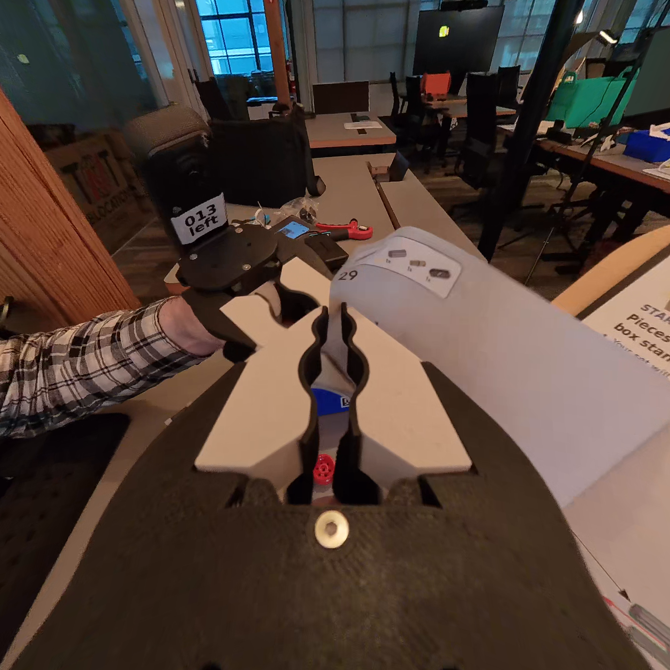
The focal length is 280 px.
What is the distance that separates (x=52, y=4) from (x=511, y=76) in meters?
6.12

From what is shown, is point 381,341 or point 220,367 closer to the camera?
point 381,341

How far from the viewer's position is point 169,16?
135.61 inches

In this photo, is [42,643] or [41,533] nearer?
[42,643]

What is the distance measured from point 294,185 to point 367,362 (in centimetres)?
99.2

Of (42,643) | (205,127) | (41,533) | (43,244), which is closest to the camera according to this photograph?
(42,643)

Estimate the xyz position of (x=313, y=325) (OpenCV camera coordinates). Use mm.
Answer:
(-9, -4, 114)

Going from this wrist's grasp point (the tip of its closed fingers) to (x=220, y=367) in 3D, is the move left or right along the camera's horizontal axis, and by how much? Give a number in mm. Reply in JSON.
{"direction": "left", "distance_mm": 204}

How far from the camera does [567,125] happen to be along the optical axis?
2123 mm

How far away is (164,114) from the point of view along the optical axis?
0.465ft

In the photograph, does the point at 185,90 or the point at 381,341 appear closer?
the point at 381,341

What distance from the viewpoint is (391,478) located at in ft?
0.23

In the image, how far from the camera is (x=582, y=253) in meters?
1.97

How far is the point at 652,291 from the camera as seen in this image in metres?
0.14

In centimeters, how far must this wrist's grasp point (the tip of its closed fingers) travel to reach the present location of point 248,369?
7.3

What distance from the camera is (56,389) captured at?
12.20 inches

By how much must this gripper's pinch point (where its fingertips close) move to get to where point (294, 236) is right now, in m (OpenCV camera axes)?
(-0.107, -0.246, 0.589)

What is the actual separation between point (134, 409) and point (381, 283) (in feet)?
1.56

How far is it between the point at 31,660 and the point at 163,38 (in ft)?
17.29

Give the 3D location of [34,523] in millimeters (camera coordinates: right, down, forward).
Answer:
(-341, 213, 318)

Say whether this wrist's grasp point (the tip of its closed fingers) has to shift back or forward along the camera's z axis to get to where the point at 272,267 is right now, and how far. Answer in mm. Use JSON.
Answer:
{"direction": "forward", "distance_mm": 50}

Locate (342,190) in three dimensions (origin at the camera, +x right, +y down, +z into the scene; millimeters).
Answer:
(28, -557, 1082)

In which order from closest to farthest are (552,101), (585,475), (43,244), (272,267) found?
1. (585,475)
2. (272,267)
3. (43,244)
4. (552,101)

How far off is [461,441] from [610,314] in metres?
0.15

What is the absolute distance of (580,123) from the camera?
6.959 feet

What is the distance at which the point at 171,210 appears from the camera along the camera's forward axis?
170mm

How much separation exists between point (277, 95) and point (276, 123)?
4.25m
